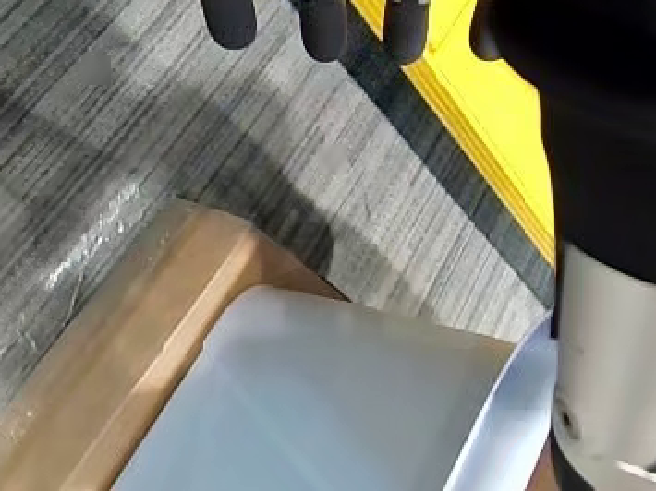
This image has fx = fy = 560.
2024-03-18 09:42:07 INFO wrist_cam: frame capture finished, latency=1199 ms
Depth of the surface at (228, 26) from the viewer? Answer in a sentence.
Along the camera's viewing axis, the surface at (228, 26) is 0.146 m out.

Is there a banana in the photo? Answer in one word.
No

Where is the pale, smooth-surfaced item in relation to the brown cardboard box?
The pale, smooth item is in the brown cardboard box.

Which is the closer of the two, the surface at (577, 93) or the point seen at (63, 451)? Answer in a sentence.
Comparing the surface at (577, 93) with the point seen at (63, 451), the nearer to the camera is the surface at (577, 93).

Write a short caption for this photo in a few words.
Robot hand above an open cardboard box

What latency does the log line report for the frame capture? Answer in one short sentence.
The log line reports a latency of 1199 ms.

